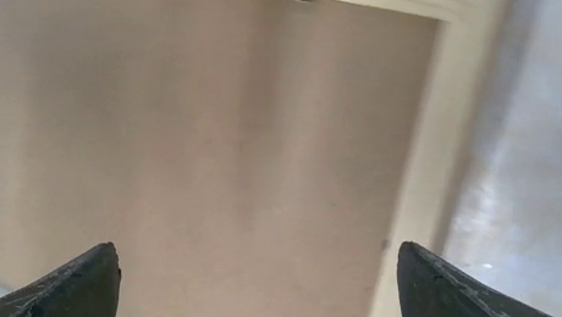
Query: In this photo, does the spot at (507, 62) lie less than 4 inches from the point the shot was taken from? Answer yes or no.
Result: No
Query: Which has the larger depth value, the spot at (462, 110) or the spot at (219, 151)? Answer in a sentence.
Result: Of the two, the spot at (462, 110) and the spot at (219, 151), the farther is the spot at (219, 151).
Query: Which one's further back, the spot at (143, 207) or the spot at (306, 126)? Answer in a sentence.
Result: From the camera's viewpoint, the farther of the spot at (143, 207) and the spot at (306, 126) is the spot at (143, 207).
